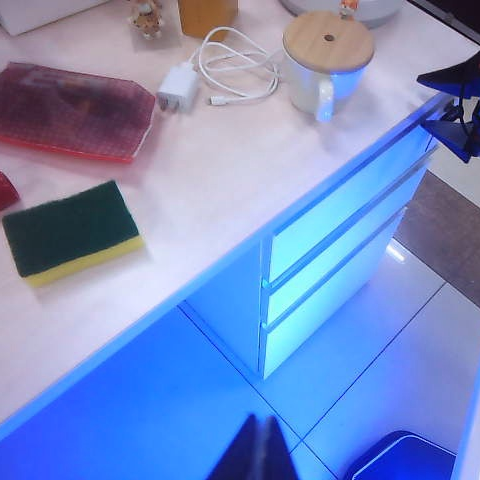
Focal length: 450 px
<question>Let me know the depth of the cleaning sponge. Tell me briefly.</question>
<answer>I'd say 41.0 cm.</answer>
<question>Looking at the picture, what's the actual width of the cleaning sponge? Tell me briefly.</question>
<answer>Somewhere near 7.0 cm.</answer>
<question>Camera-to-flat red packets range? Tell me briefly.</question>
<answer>The camera is 48.0 cm from the flat red packets.</answer>
